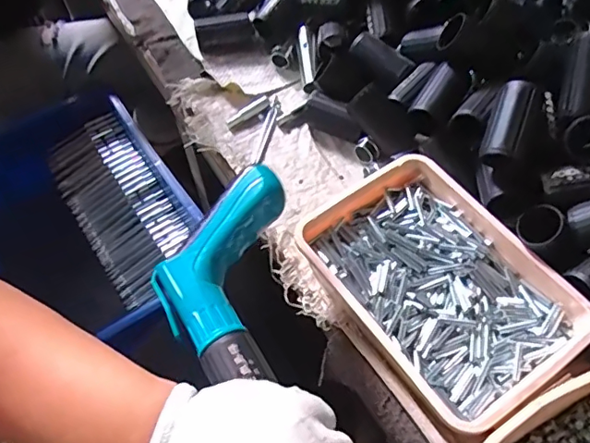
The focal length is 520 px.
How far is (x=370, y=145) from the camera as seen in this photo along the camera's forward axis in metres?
0.486

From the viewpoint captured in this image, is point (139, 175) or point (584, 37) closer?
point (584, 37)

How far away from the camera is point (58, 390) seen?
0.846 feet

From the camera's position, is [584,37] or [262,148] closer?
[584,37]

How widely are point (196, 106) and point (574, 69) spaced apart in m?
0.341

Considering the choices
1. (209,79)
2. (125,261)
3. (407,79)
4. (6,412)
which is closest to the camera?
(6,412)

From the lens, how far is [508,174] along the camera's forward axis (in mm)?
410

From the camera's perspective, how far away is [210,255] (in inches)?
13.41

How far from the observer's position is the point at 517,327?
15.27 inches

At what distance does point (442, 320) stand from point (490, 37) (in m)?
0.243

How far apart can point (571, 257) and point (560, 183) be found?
0.057 m

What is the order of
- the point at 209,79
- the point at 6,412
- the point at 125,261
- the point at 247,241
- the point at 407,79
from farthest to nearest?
the point at 125,261, the point at 209,79, the point at 407,79, the point at 247,241, the point at 6,412

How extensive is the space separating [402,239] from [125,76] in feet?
1.915

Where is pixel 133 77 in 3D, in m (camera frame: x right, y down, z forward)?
(-0.260, -0.232, 0.836)

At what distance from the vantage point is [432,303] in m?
0.405

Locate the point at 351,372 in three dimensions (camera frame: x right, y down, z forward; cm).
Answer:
(4.6, 12.2, 41.7)

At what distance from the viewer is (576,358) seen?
35.0cm

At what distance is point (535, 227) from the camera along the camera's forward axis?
400mm

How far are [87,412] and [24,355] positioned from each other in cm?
4.6

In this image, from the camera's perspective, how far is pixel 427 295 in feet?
1.332

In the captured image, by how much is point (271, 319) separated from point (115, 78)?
0.449 metres

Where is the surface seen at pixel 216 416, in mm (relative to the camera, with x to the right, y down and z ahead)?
(-40, 98, 258)

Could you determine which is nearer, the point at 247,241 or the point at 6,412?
the point at 6,412
